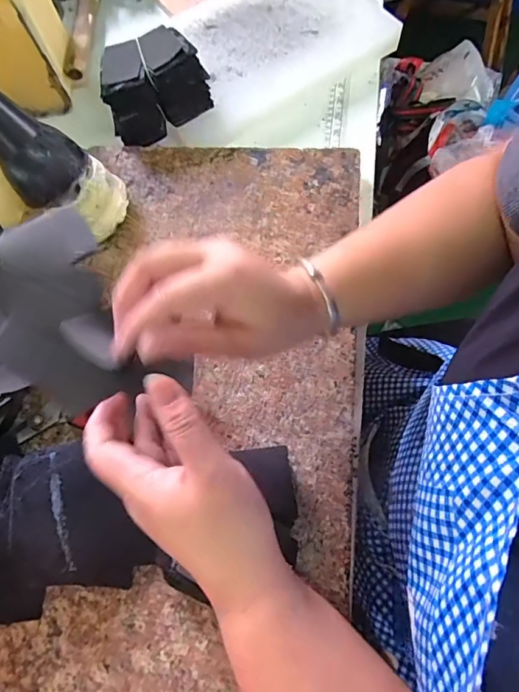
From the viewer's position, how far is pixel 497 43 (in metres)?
1.32

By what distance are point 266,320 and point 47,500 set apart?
0.21m

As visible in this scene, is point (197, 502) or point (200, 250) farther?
point (200, 250)

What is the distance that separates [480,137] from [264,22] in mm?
355

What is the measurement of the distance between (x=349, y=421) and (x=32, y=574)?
0.26m

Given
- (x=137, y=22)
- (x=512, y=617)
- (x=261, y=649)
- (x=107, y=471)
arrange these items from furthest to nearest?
(x=137, y=22) → (x=107, y=471) → (x=261, y=649) → (x=512, y=617)

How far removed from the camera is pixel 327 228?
0.42m

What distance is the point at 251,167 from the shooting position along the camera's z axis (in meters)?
0.45

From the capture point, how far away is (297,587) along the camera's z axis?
22.6cm

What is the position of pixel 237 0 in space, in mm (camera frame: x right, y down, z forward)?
(-27, -436, 547)

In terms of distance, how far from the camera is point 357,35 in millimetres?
518

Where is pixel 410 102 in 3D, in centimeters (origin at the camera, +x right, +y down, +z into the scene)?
(27.9, -45.2, 80.2)

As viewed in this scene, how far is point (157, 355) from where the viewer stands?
241mm

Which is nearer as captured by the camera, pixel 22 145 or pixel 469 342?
pixel 469 342

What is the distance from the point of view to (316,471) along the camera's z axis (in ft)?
1.13

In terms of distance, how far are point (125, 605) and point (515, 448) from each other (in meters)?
0.29

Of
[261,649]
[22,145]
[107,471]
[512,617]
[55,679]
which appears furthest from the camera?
[22,145]

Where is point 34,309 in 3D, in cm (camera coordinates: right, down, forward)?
(-14.8, -2.4, 28.5)

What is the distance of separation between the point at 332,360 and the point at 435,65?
29.41 inches

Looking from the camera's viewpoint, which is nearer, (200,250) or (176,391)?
(176,391)

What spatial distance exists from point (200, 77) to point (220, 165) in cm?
8.8

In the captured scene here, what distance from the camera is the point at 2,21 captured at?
0.45 m

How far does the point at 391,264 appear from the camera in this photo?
0.999 ft
